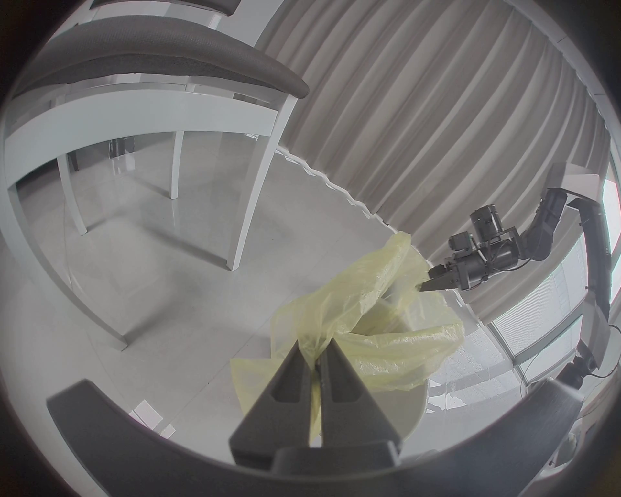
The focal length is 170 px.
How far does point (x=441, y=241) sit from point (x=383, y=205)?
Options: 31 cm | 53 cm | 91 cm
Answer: 53 cm
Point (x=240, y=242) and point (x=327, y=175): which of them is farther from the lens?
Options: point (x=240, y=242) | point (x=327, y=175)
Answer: point (x=327, y=175)
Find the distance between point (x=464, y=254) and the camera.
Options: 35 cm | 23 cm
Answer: 23 cm
